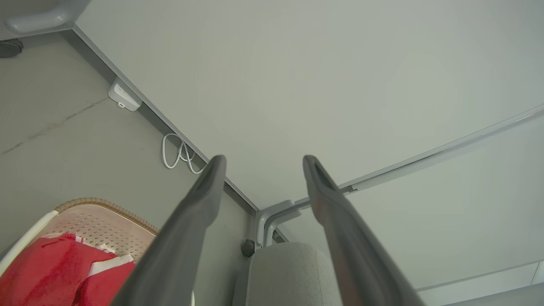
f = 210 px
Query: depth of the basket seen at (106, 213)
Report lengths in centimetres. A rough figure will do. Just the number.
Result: 37
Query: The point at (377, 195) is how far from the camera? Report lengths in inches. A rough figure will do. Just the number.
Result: 35
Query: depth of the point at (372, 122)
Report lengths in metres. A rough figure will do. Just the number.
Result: 0.69
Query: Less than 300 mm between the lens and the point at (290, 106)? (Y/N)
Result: N
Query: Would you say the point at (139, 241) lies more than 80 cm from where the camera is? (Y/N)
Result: N
